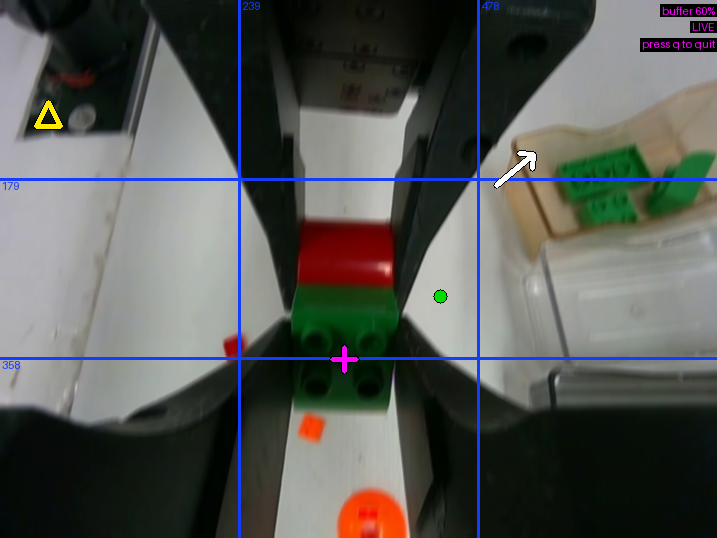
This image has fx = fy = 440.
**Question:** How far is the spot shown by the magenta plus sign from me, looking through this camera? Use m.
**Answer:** 0.136 m.

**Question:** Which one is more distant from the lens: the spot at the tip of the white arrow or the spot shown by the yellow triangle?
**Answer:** The spot shown by the yellow triangle.

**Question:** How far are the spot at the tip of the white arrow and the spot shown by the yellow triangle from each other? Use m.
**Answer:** 0.476 m.

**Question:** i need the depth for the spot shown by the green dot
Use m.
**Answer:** 0.346 m.

